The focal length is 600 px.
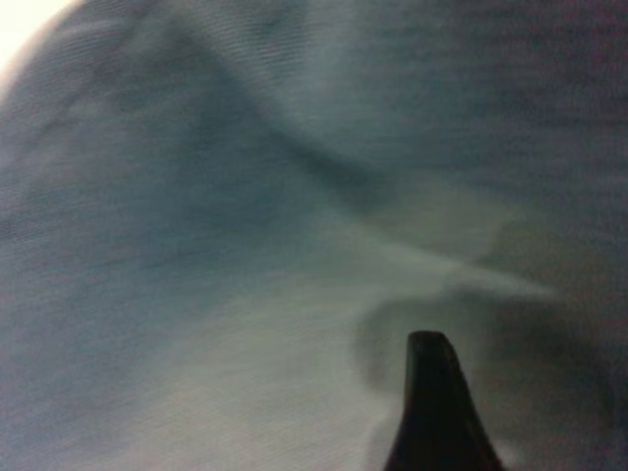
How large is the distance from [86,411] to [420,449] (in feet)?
0.371

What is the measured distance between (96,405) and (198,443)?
3.1cm

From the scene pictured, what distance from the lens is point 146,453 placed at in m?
0.159

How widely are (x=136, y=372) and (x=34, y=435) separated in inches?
1.27

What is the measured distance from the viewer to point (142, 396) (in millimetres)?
162

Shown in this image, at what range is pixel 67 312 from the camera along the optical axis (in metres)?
0.171

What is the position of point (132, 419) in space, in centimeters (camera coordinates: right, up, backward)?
(-5.0, -4.7, -16.1)

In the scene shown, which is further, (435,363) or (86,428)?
(86,428)

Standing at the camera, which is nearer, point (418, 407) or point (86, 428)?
point (418, 407)

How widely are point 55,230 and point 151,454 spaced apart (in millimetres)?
70

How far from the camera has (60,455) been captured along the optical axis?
0.530ft

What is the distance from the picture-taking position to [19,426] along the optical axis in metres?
0.165

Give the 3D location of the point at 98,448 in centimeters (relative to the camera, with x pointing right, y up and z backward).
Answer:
(-5.9, -5.5, -16.1)

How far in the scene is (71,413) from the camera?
164 millimetres

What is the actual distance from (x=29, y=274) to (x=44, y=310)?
1.2 cm

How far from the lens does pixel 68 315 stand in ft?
0.559

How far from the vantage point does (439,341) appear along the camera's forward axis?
0.388 ft

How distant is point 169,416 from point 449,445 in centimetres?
9.7

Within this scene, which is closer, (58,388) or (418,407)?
(418,407)

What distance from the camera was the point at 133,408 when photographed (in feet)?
0.531

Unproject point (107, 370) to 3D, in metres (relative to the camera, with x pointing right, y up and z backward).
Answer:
(-0.058, -0.035, -0.165)
